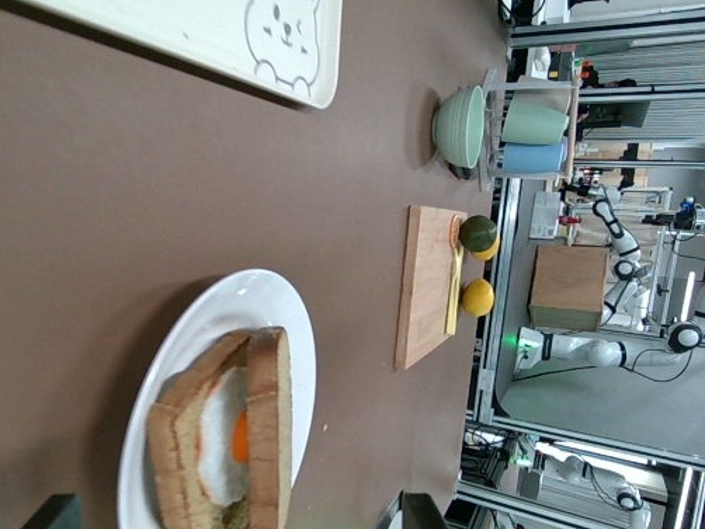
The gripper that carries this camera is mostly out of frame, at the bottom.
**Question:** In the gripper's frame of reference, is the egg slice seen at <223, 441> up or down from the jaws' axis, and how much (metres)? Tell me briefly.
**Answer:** Go 0.042 m down.

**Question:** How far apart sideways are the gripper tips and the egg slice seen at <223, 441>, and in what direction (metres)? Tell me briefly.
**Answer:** Something like 0.023 m to the left.

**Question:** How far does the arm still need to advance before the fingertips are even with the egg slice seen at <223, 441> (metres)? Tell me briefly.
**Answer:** 0.174 m forward.

